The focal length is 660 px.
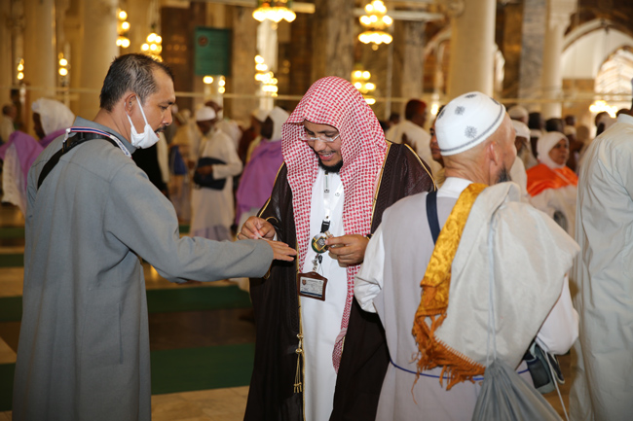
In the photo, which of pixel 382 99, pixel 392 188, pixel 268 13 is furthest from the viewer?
pixel 268 13

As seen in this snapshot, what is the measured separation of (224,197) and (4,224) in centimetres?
608

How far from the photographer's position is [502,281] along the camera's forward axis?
1.80 metres

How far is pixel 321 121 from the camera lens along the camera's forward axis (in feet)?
9.04

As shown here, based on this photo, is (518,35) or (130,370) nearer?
(130,370)

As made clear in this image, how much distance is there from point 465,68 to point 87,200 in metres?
8.80

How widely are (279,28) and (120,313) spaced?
18618 millimetres

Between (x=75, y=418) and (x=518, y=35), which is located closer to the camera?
(x=75, y=418)

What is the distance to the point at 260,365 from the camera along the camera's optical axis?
2.95 meters

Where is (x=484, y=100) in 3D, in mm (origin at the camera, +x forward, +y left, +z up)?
(1955, -495, 324)

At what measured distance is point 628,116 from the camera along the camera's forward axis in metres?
3.24

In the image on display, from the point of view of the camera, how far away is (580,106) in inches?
846

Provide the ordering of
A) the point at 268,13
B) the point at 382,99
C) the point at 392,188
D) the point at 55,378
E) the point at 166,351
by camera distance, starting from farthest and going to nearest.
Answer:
the point at 268,13 > the point at 382,99 > the point at 166,351 > the point at 392,188 > the point at 55,378

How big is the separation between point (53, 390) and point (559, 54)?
16600 mm

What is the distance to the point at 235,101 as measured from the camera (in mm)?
16344

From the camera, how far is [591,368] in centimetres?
321

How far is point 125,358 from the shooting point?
7.30 feet

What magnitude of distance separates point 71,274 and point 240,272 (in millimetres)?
556

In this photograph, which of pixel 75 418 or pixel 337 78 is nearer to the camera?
pixel 75 418

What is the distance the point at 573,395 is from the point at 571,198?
2.16m

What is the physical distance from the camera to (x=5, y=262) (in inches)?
331

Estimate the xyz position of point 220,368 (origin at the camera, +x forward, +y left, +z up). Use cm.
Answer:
(487, 70, -116)

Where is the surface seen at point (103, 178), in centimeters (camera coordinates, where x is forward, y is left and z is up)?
(214, 69, 10)
